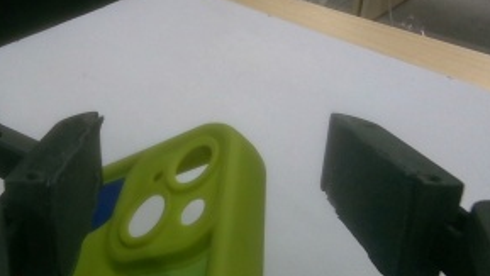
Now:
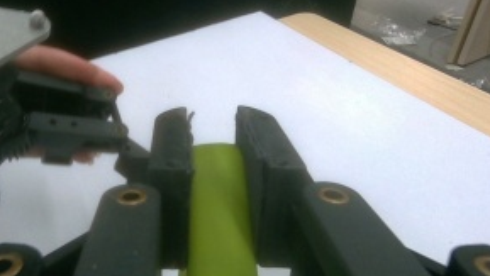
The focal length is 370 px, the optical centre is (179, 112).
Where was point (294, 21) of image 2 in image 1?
out of view
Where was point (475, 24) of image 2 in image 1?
out of view
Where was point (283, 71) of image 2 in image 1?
[206, 34]
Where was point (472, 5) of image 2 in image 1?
out of view
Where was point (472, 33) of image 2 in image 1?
out of view
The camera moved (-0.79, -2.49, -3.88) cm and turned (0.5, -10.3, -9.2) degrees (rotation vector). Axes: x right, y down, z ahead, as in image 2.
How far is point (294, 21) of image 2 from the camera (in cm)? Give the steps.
Match in image 1: out of view, so can't triangulate
Depth ≈ 60.2 cm
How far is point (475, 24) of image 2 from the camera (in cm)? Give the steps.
Match in image 1: out of view, so can't triangulate
Depth ≈ 144.4 cm
